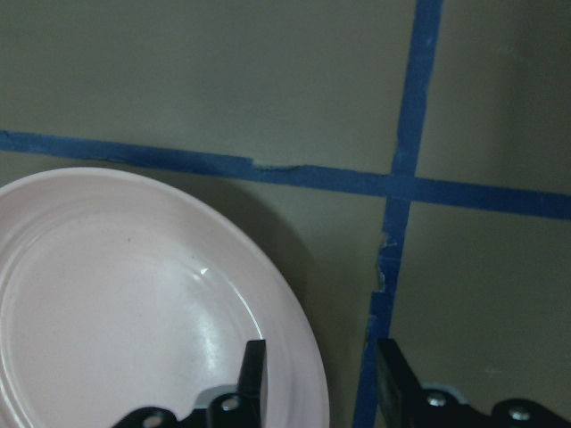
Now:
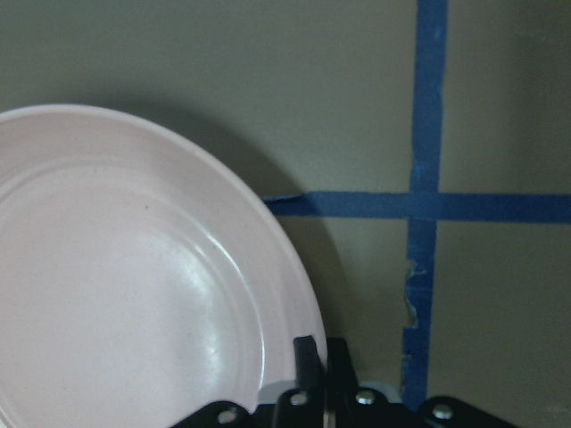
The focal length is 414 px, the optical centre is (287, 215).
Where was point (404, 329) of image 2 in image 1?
[373, 293]
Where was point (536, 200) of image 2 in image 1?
[495, 191]
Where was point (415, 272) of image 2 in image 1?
[387, 244]
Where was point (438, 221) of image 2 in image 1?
[412, 201]
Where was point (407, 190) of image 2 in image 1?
[388, 172]
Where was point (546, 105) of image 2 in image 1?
[511, 112]
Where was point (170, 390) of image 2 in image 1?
[158, 333]
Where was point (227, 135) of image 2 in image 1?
[237, 107]
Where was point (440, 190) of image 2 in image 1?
[416, 175]
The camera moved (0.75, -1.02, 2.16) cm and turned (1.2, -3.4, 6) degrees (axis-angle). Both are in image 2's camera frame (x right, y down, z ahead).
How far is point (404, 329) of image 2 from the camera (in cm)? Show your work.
Same point in image 1: (373, 293)
Lens distortion: small
Without the rotation = (373, 293) rotated by (-1.2, 3.4, -6) degrees = (408, 292)
Disparity in y = 292 - 329 = -37 px
Pixels from centre = 292 - 215 = 77 px
Depth = (focal length * move down - pixels from centre * move ahead) / disparity = (414 * (-1.02) - 77 * 2.16) / (-37) = (-422.28 - 166.32) / (-37) = -588.6 / (-37) = 15.9 cm
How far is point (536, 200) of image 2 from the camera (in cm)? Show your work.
Same point in image 1: (495, 191)
Lens distortion: small
Without the rotation = (495, 191) rotated by (-1.2, 3.4, -6) degrees = (523, 175)
Disparity in y = 175 - 200 = -25 px
Pixels from centre = 175 - 215 = -40 px
Depth = (focal length * move down - pixels from centre * move ahead) / disparity = (414 * (-1.02) - (-40) * 2.16) / (-25) = (-422.28 - (-86.4)) / (-25) = -335.88 / (-25) = 13.4 cm
